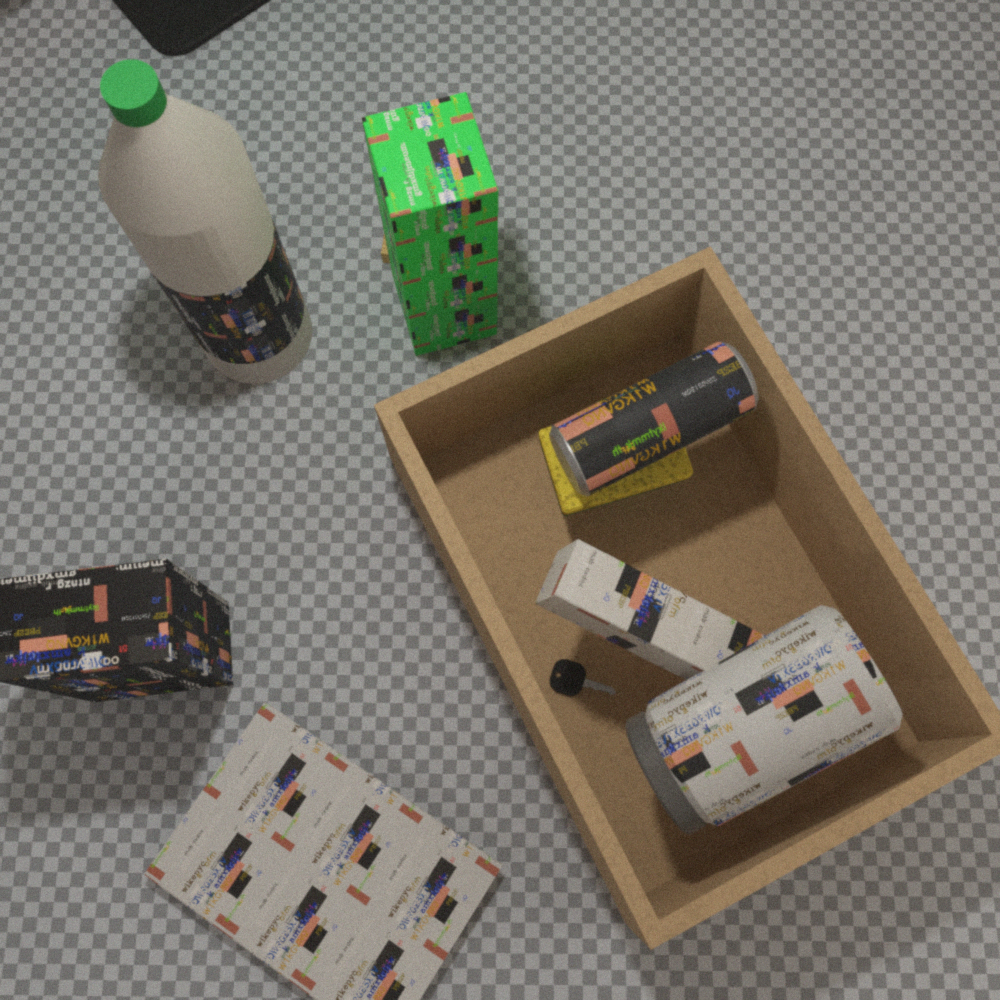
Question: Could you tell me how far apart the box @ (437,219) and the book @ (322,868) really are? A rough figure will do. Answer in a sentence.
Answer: I'd say 0.44 m.

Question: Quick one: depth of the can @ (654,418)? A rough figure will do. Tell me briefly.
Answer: Estimated at 0.68 m.

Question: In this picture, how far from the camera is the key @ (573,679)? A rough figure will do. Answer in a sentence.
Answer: The depth is 0.77 m.

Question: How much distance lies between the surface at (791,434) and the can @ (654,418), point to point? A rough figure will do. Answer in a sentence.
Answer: The distance is about 0.11 m.

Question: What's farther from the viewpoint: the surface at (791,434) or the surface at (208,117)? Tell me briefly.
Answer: The surface at (791,434).

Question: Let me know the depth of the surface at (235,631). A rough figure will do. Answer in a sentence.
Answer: It's about 0.79 m away.

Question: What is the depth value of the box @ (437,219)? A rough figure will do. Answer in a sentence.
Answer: The camera is 0.66 m from the box @ (437,219).

